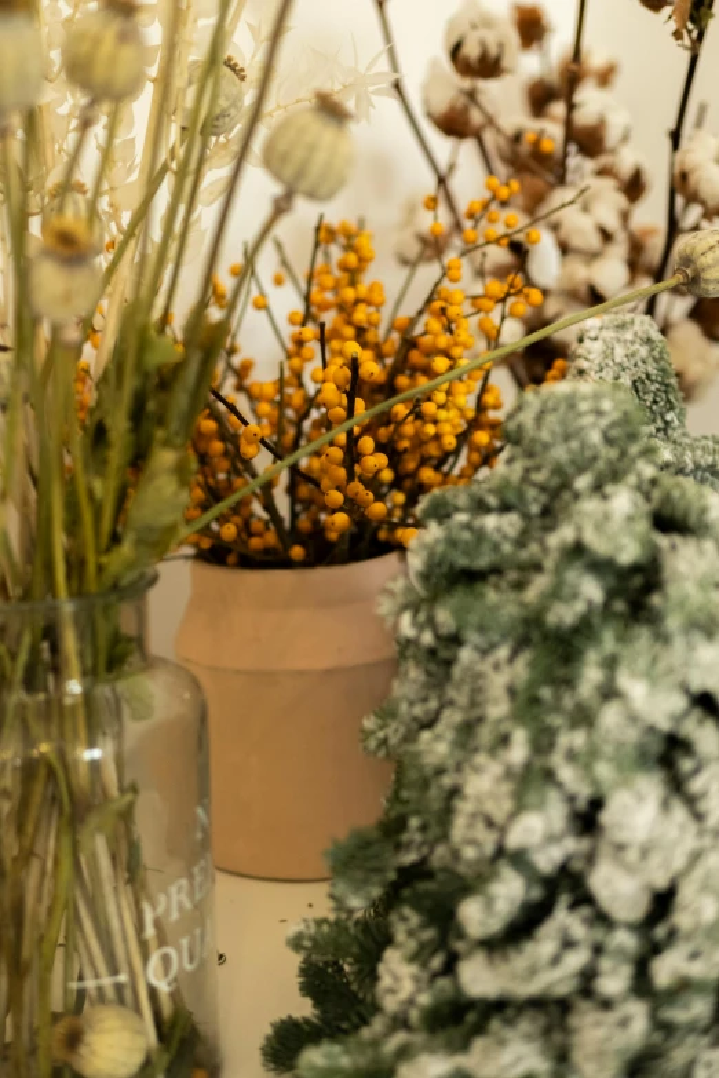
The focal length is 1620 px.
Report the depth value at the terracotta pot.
Roughly 40.3 inches from the viewpoint.
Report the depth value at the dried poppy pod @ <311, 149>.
Roughly 28.7 inches from the viewpoint.
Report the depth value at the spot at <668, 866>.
Roughly 28.1 inches from the viewpoint.
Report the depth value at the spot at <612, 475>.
Roughly 29.9 inches from the viewpoint.
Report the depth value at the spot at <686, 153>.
Roughly 43.1 inches from the viewpoint.
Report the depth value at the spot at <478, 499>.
Roughly 30.6 inches from the viewpoint.
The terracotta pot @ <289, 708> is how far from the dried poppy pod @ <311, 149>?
Around 16.1 inches, point to point.
